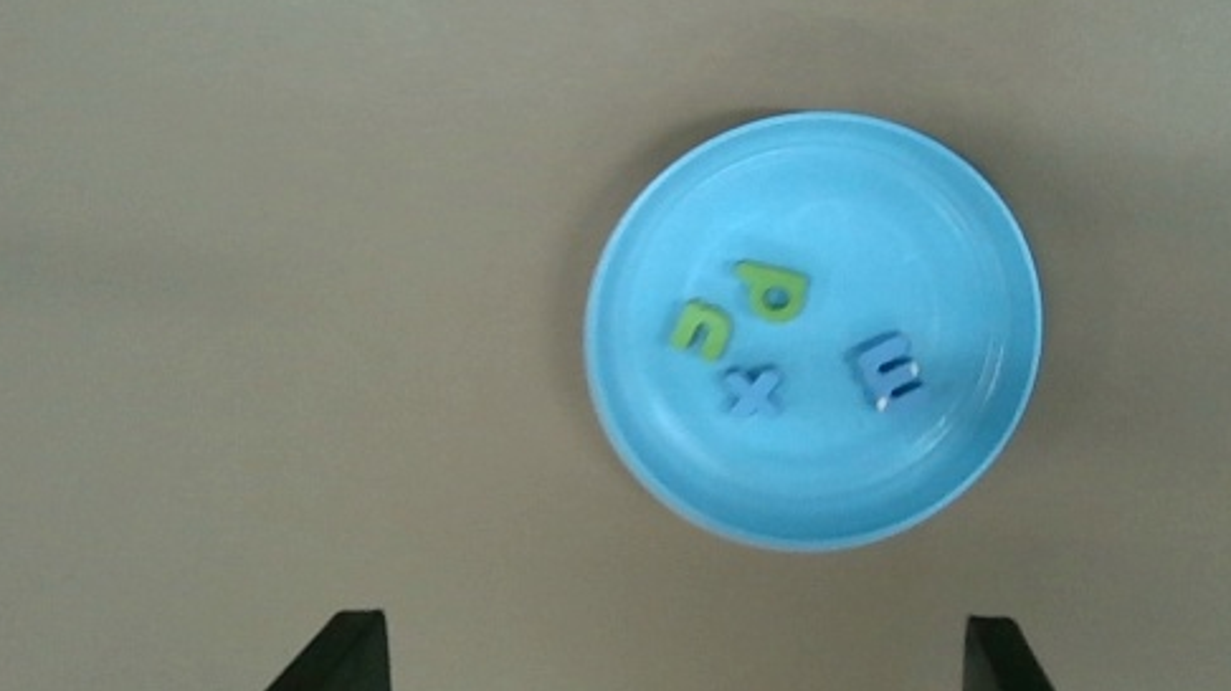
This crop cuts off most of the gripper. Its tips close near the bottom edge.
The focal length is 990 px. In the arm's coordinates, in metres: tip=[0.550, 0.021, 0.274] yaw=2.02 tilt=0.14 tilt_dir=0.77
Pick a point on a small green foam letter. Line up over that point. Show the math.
Small green foam letter: at (776, 289)
Going straight down, the gripper lands at: (684, 299)
Offset right in the picture ≈ 0.042 m
Offset up in the picture ≈ 0.003 m
Picture right, in the arm's axes = (cos(yaw), sin(yaw)) = (cos(2.02), sin(2.02)) = (-0.434, 0.901)
Picture up, in the arm's axes = (-sin(yaw), cos(yaw)) = (-0.901, -0.434)
Move = offset right × picture right + offset up × picture up = 0.042 × (-0.434, 0.901) + 0.003 × (-0.901, -0.434) = (-0.021, 0.037) m
New position = tip + move = (0.550, 0.021) + (-0.021, 0.037) = (0.529, 0.058) m
Distance to move = √((-0.021)² + 0.037²) = 0.043 m
Lined up to begin with (within 0.02 m)? 0.043 ≥ 0.02, so no
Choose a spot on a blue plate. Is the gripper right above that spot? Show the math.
Blue plate: at (811, 327)
Going straight down, the gripper lands at: (684, 299)
Offset right in the picture ≈ 0.058 m
Offset up in the picture ≈ -0.016 m
Picture right, in the arm's axes = (cos(yaw), sin(yaw)) = (cos(2.02), sin(2.02)) = (-0.434, 0.901)
Picture up, in the arm's axes = (-sin(yaw), cos(yaw)) = (-0.901, -0.434)
Move = offset right × picture right + offset up × picture up = 0.058 × (-0.434, 0.901) + (-0.016) × (-0.901, -0.434) = (-0.011, 0.059) m
New position = tip + move = (0.550, 0.021) + (-0.011, 0.059) = (0.539, 0.080) m
Distance to move = √((-0.011)² + 0.059²) = 0.060 m
Lined up (within 0.02 m)? 0.060 ≥ 0.02, so no
